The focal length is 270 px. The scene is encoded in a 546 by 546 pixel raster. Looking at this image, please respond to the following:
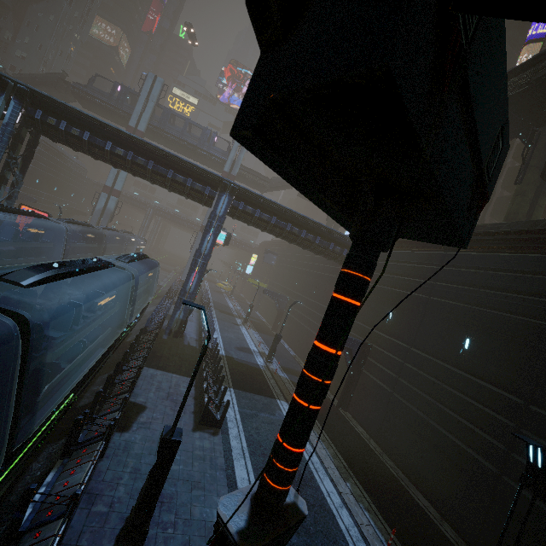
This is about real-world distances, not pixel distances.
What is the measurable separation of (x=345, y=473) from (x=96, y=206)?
4227 cm

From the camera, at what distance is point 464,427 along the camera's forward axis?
11930 millimetres

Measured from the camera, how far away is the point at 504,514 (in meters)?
9.94

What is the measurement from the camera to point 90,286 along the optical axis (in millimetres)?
12117

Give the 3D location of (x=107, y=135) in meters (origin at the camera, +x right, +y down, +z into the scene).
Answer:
(-10.61, -8.86, 17.55)

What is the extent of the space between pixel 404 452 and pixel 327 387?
1588cm

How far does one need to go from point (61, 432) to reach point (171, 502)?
15.9ft

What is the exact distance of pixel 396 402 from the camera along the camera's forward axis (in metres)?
15.5

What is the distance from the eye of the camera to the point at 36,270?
20.8ft

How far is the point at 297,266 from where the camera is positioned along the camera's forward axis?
37844 millimetres

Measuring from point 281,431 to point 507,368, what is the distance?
1354cm

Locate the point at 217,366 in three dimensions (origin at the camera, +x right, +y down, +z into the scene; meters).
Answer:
(-3.34, 5.58, 16.30)

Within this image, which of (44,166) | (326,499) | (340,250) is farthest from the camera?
(44,166)

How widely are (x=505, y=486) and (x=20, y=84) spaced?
31119mm

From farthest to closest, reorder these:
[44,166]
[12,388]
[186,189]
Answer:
[44,166]
[186,189]
[12,388]

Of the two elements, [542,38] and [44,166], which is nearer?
[542,38]

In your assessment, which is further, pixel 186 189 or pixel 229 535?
pixel 186 189

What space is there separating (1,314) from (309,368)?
5711 millimetres

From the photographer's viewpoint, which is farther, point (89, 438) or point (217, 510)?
point (89, 438)

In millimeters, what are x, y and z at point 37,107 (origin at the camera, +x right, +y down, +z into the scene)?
(-14407, -10119, 16734)

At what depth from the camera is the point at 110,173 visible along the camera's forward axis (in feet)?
125

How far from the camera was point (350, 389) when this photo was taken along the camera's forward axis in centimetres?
1892

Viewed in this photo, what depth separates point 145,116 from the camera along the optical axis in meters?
38.7
